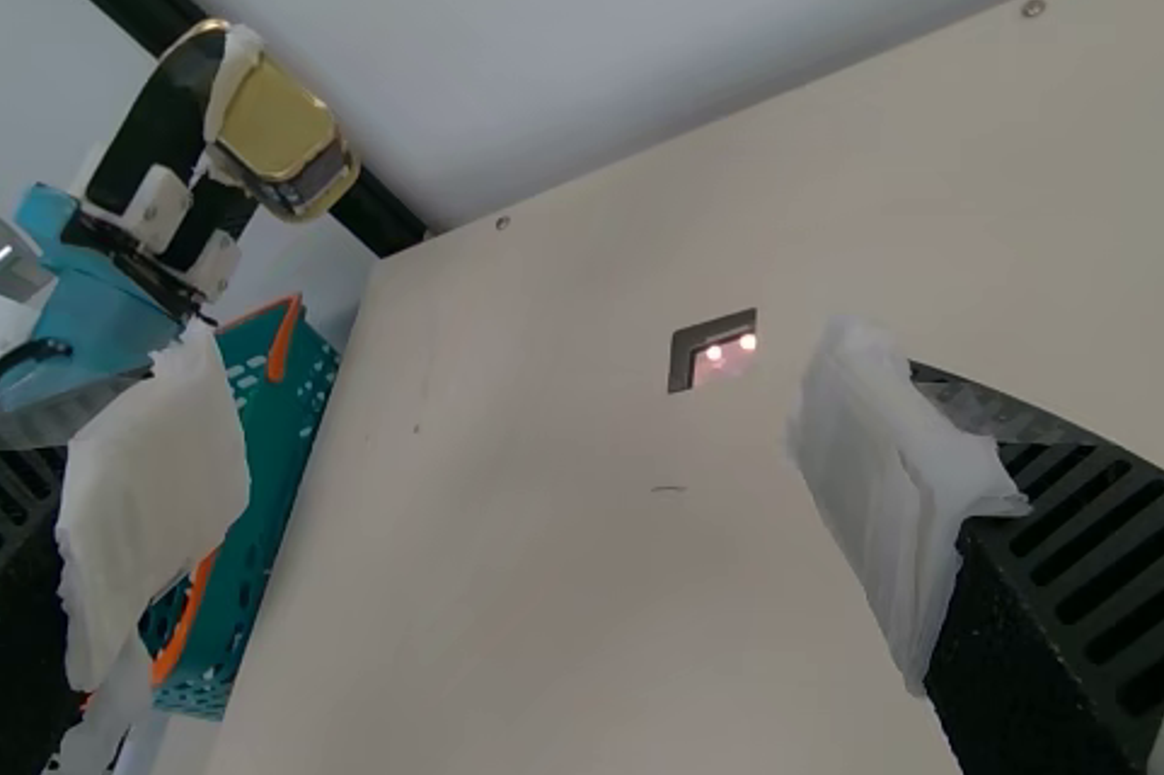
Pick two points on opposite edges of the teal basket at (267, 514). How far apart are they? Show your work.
Real size ≈ 36.9 cm
Edge pixels: (182, 712), (291, 300)
Size in the image = √((291 − 182)² + (712 − 300)²) = 426 px
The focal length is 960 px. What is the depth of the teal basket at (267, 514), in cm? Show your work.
Distance from the camera = focal length × real size ÷ size in the image = 960 × 36.9 ÷ 426 = 83.2 cm
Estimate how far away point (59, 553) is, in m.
0.085
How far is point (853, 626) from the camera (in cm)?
45.9
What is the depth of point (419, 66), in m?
0.789
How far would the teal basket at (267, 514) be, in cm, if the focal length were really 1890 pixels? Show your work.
Distance from the camera = focal length × real size ÷ size in the image = 1890 × 36.9 ÷ 426 = 163.7 cm
